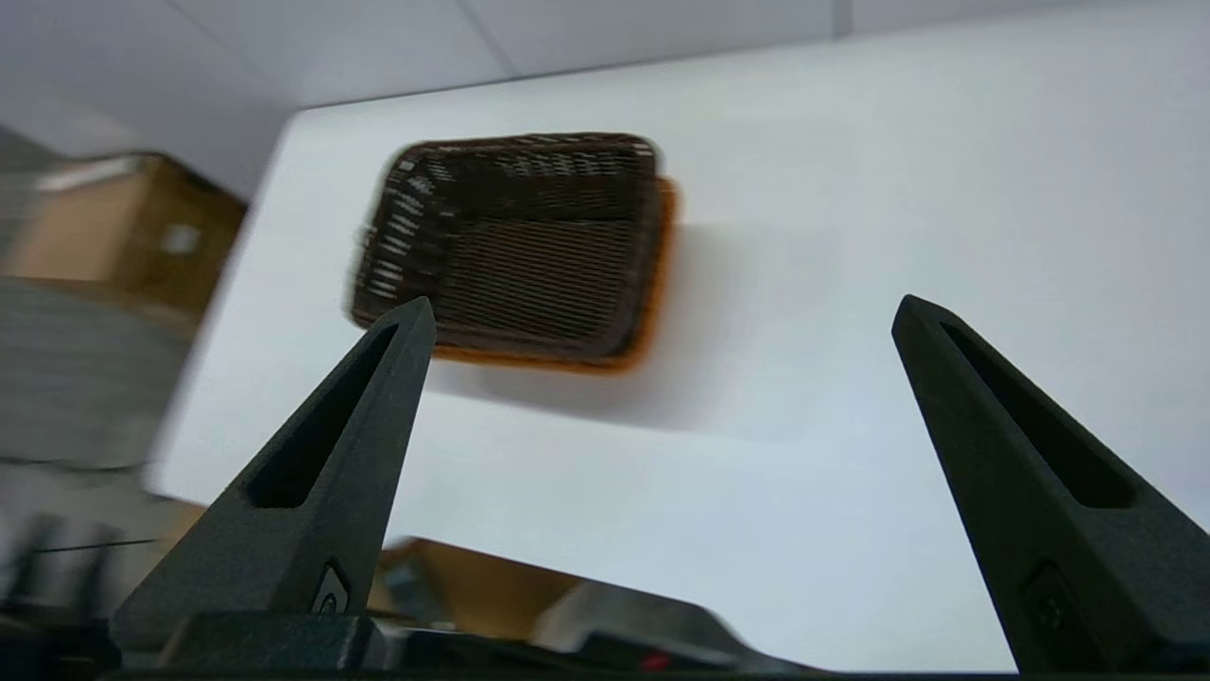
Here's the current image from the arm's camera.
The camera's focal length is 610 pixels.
width of the dark brown basket at pixel <514, 230> in scene (mm): 217
